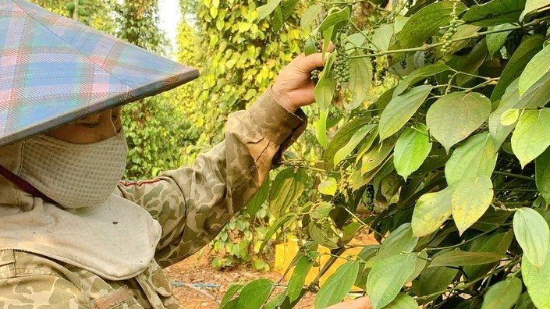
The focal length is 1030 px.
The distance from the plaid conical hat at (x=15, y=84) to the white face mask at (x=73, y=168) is 13cm.
